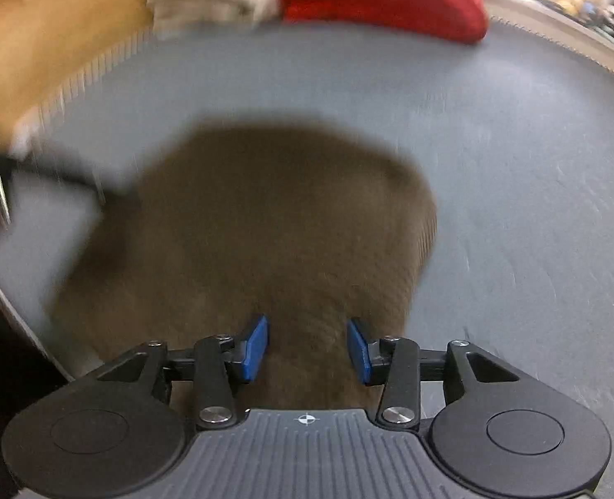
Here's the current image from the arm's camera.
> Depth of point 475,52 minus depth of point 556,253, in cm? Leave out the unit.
28.9
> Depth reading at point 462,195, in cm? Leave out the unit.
30.7
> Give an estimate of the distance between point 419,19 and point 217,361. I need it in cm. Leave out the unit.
85.2
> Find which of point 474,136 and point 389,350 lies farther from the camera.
point 474,136
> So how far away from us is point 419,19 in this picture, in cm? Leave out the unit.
58.9
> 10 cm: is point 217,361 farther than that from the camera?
no
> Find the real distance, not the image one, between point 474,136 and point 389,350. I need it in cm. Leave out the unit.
38.9
